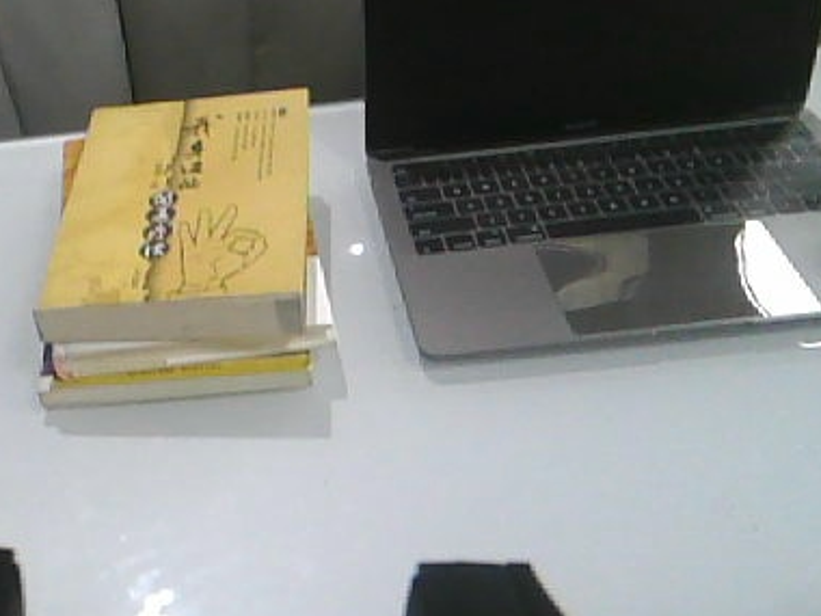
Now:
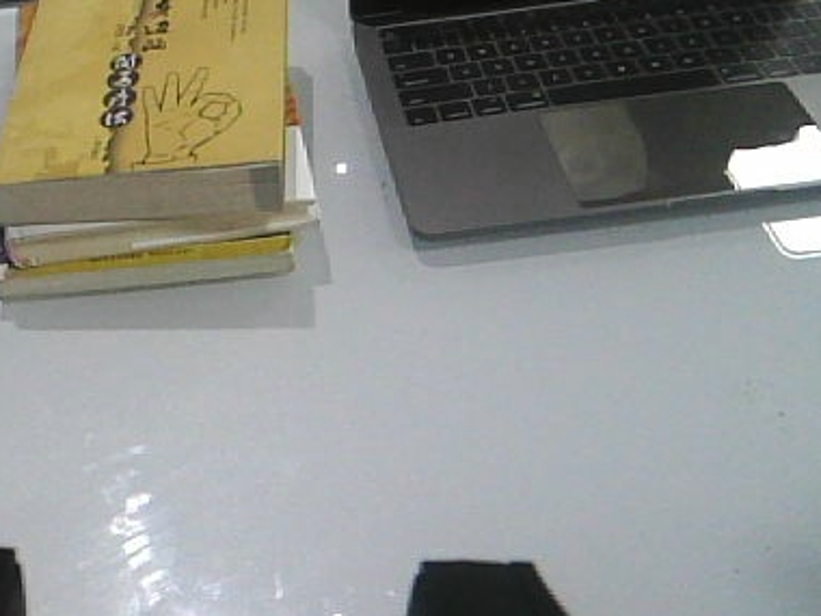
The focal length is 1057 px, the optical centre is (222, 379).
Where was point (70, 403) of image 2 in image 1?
[108, 503]
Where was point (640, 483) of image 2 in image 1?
[626, 588]
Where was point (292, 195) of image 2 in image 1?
[312, 320]
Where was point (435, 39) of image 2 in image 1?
[442, 175]
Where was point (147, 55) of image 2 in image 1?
[183, 192]
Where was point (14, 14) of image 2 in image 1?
[59, 144]
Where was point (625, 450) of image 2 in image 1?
[612, 557]
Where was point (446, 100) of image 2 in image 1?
[452, 232]
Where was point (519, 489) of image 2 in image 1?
hidden
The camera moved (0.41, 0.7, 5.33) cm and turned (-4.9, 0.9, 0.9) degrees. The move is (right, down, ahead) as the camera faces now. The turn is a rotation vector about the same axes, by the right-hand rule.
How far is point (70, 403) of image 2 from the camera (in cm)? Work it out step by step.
Same point in image 1: (108, 503)
Lens distortion: small
With the camera's turn undone = (108, 503) rotated by (4.9, -0.9, -0.9) degrees = (93, 414)
Parallax in x = 93 − 70 = 23 px
Pixels from centre = 93 − 222 = -129 px
Depth = (focal length × move right − pixels from centre × move ahead) / parallax = (1057 × 0.41 − (-129) × 5.33) / 23 = (433.37 − (-687.57)) / 23 = 1120.94 / 23 = 48.7 cm
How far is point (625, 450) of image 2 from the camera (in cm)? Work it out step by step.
Same point in image 1: (612, 557)
Lens distortion: small
With the camera's turn undone = (612, 557) rotated by (4.9, -0.9, -0.9) degrees = (591, 459)
Parallax in x = 591 − 625 = -34 px
Pixels from centre = 591 − 222 = 369 px
Depth = (focal length × move right − pixels from centre × move ahead) / parallax = (1057 × 0.41 − 369 × 5.33) / (-34) = (433.37 − 1966.77) / (-34) = -1533.4 / (-34) = 45.1 cm
